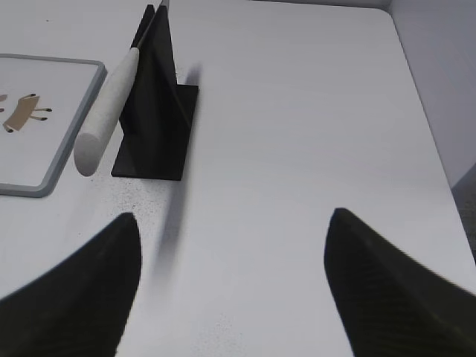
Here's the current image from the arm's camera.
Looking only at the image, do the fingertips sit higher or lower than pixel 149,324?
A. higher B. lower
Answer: A
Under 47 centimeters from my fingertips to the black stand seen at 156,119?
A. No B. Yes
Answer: B
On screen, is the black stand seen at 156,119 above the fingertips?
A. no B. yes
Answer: B
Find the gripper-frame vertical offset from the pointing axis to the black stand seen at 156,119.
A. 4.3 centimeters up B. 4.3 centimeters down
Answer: B
